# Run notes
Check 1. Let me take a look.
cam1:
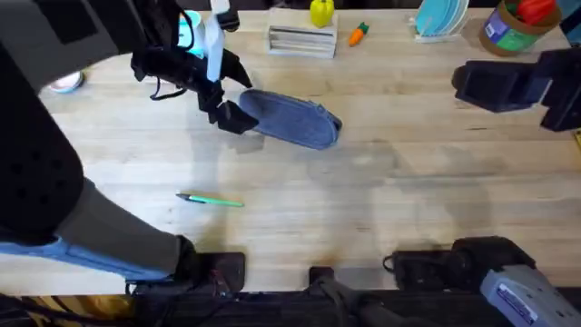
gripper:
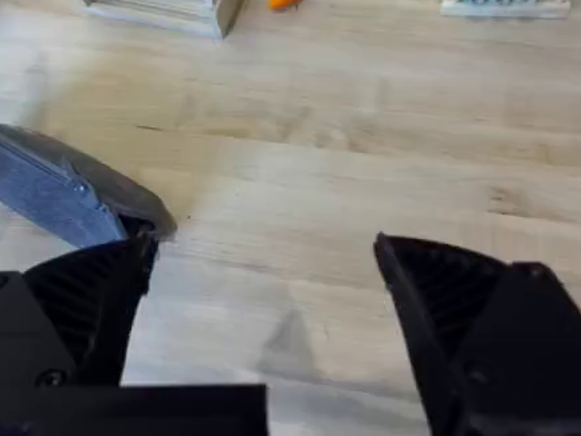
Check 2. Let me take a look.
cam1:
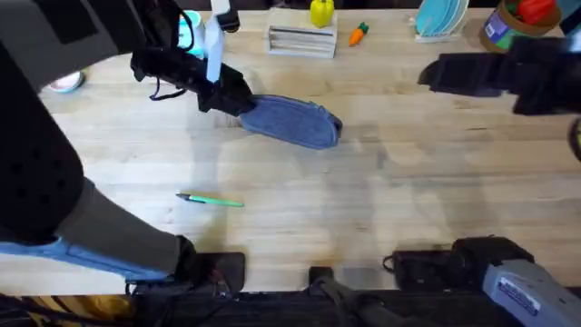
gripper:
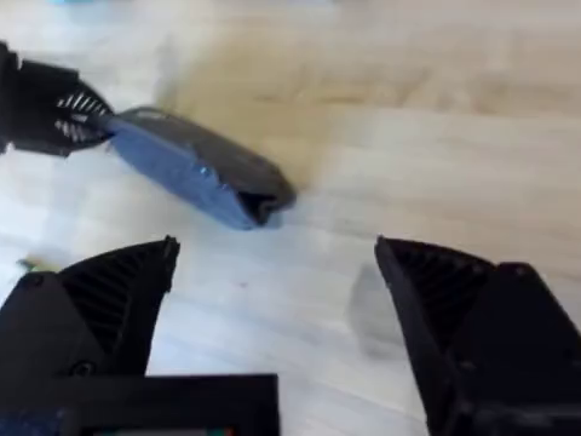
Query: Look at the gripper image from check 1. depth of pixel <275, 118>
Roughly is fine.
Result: Roughly 52 centimeters
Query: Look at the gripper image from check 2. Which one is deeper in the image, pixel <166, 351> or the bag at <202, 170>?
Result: Pixel <166, 351>
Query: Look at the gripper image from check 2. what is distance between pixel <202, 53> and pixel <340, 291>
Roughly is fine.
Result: Roughly 33 centimeters
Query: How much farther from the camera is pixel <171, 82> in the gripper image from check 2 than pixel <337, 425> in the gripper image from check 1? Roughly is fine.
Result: 12 centimeters
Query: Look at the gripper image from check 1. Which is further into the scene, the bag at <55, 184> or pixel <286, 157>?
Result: Pixel <286, 157>
